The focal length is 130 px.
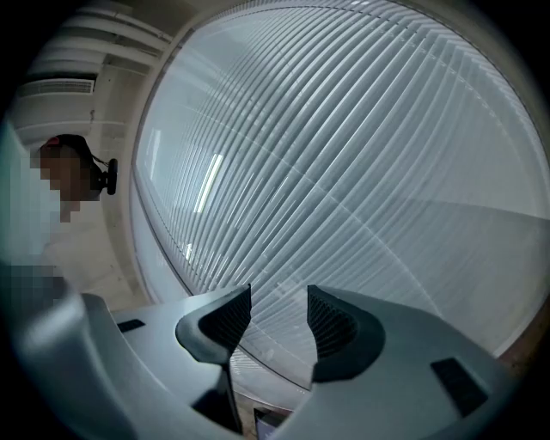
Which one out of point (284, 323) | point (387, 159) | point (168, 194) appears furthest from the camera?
point (168, 194)

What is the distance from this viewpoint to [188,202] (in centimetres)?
31.7

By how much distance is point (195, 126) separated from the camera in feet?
0.85

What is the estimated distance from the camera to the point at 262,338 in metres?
0.30

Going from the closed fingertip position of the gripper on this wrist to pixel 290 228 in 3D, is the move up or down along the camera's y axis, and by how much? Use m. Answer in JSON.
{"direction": "up", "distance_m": 0.038}

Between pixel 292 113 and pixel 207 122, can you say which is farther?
pixel 207 122

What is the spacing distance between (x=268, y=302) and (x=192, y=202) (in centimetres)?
31.2

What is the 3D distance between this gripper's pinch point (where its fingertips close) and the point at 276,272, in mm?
139

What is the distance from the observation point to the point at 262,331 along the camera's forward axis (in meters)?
0.30

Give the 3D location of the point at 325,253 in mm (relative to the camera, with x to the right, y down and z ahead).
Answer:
(76, 54, 191)

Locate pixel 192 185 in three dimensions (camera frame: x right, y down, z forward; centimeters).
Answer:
(-21.8, -8.8, 29.7)

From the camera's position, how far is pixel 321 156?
0.17 metres

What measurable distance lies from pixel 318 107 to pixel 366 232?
19.2 centimetres

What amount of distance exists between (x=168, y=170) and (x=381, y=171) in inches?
21.40

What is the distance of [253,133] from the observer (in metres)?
0.20

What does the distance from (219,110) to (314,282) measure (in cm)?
39.4

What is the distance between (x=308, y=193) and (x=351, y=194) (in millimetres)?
60

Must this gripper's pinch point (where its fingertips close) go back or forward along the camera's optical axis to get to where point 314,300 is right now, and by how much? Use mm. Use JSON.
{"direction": "back", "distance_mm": 25}

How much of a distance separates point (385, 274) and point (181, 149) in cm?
53.9

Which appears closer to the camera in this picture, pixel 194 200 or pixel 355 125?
pixel 355 125

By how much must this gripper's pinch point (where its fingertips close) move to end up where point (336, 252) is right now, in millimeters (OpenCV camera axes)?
(98, -3, 76)

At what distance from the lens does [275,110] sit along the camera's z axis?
0.579 feet

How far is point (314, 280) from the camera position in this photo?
0.676ft

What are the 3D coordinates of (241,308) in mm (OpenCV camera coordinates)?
(-25, 64, 81)

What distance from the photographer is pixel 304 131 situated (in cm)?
16.7

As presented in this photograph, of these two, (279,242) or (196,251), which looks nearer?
(279,242)

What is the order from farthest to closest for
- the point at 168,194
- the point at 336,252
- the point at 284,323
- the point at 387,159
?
the point at 168,194
the point at 284,323
the point at 336,252
the point at 387,159
